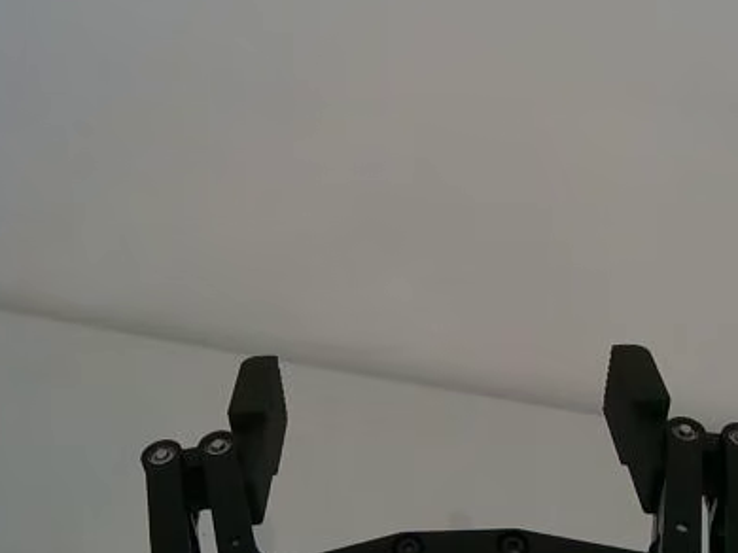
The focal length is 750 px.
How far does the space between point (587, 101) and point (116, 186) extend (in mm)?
284

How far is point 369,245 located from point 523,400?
13.3 cm

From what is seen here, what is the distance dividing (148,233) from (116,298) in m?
0.062

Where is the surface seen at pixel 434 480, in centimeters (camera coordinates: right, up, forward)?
(3.4, -10.6, 38.3)

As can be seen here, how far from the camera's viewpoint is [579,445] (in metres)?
0.413

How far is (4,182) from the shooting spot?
486 mm

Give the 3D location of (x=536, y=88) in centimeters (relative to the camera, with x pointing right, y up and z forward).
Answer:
(8.5, 9.6, 37.5)

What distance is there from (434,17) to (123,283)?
0.271 m

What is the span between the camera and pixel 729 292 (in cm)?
40.8

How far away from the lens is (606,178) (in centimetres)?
39.0

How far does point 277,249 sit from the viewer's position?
463 mm

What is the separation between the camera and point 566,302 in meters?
0.435

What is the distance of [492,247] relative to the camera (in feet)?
1.402

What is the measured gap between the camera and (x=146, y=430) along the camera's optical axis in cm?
40.3

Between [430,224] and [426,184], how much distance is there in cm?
2.5

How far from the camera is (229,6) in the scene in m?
0.392

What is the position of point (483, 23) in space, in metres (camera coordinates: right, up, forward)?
(0.057, 0.124, 0.365)

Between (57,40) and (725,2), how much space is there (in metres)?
0.349
